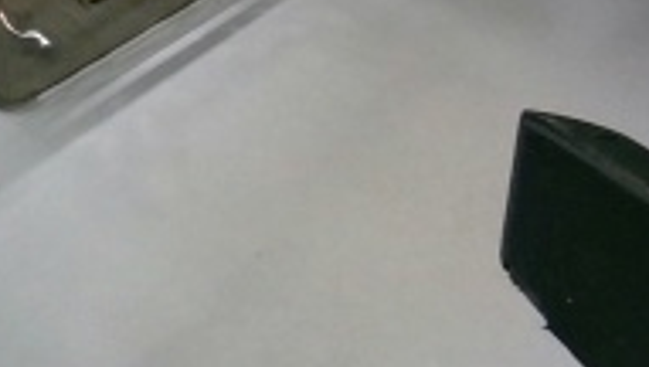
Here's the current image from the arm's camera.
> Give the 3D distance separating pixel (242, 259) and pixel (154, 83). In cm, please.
8.4 cm.
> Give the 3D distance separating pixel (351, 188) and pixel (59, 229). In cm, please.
10.0 cm.
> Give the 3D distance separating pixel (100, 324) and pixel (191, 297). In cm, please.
2.8 cm.
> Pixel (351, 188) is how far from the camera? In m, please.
0.262 m.
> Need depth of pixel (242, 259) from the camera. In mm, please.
233 mm.
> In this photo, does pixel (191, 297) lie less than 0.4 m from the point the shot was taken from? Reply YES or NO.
YES.
